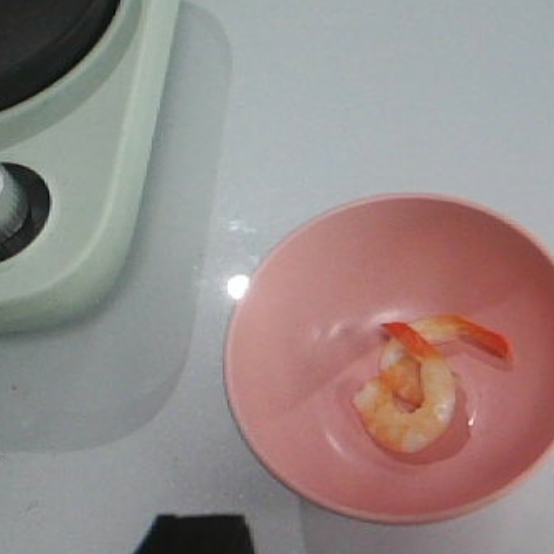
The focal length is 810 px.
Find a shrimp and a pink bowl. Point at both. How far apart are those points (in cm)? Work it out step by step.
Shrimp: pixel (399, 431), depth ≈ 33.1 cm
Pink bowl: pixel (386, 258), depth ≈ 34.1 cm
Offset across the image ≈ 7.2 cm
Depth offset = 34.1 - 33.1 = 1.0 cm
Total distance = √(offset across the image² + depth offset²) = √(7.2² + 1.0²) = 7.3 cm
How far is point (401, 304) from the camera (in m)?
0.353
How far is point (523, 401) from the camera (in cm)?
32.5
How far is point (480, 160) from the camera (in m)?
0.410
